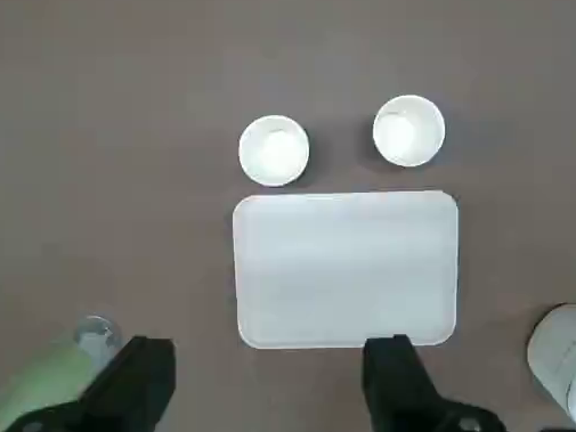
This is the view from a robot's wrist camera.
**Distance of the surface at (568, 319) relative to the surface at (360, 200)? Give it in inches.**
about 12.3 in

**Tell me the distance between the camera and the surface at (568, 319). Give it in inches.**
about 22.3 in

**Compute the depth of the surface at (540, 337) in camera coordinates. Give it in inches.**
about 23.2 in

**If I'm looking through this camera, how far away is the surface at (360, 200)? Give it in inches.**
about 23.5 in

